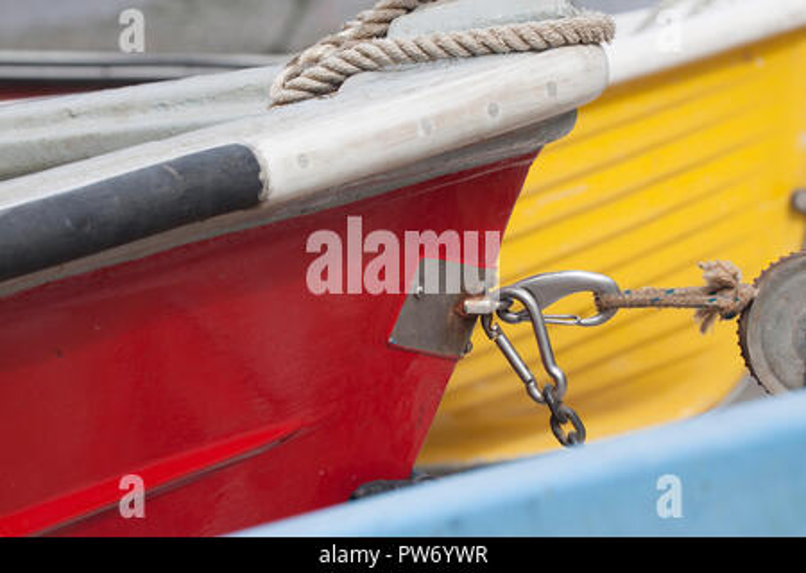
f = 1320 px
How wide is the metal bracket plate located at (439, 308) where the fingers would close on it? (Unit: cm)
about 6.5 centimetres
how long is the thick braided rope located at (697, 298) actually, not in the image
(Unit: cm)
about 13.5 centimetres
